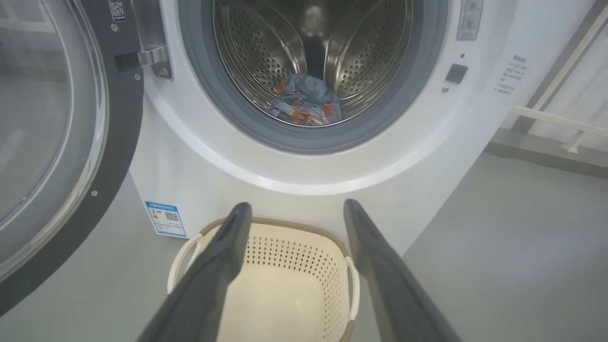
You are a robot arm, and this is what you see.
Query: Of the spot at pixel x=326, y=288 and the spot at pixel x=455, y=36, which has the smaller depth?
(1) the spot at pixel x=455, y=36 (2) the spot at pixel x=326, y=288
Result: 1
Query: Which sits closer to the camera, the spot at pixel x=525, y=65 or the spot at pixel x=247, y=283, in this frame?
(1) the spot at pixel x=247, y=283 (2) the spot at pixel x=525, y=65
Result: 2
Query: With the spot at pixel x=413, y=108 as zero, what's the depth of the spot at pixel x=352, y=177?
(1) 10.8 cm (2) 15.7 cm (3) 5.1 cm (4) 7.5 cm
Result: 4
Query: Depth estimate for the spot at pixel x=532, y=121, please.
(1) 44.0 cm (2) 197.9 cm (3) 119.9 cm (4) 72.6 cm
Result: 3
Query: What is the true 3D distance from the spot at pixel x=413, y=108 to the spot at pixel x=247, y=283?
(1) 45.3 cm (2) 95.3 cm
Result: 1
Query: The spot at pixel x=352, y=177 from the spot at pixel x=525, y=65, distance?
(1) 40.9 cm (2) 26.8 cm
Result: 2
